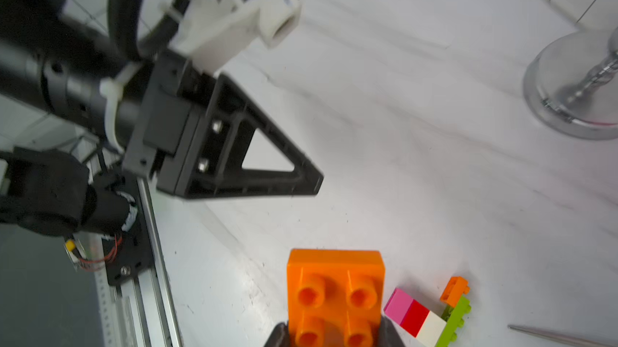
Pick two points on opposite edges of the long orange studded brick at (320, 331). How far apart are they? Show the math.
True size ≈ 2.9 cm
Endpoints: (289, 331), (377, 331)
Size in the image = 377 - 289 = 88 px
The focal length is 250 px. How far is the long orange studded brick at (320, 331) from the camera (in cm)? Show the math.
Depth = focal length × true size / size in the image = 250 × 2.9 / 88 = 8.2 cm
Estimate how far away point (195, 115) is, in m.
0.135
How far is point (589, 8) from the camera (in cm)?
35.7
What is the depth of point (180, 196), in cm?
13.6
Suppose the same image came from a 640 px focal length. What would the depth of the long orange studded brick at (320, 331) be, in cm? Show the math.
Depth = focal length × true size / size in the image = 640 × 2.9 / 88 = 21.1 cm
